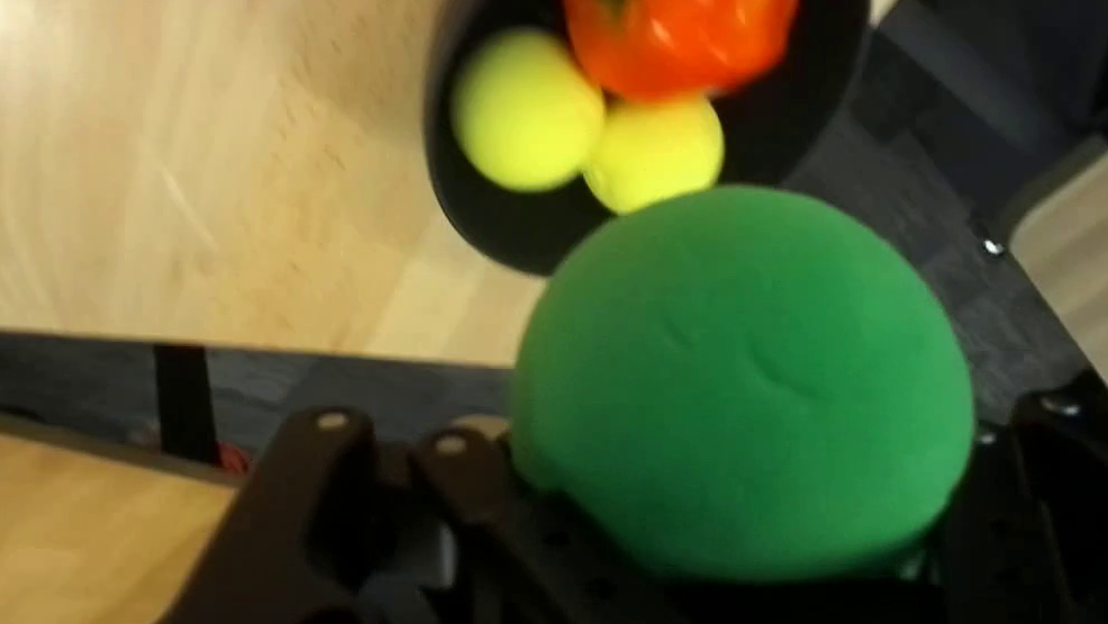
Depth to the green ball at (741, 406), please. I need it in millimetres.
103 millimetres
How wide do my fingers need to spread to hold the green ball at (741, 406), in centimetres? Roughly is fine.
6 centimetres
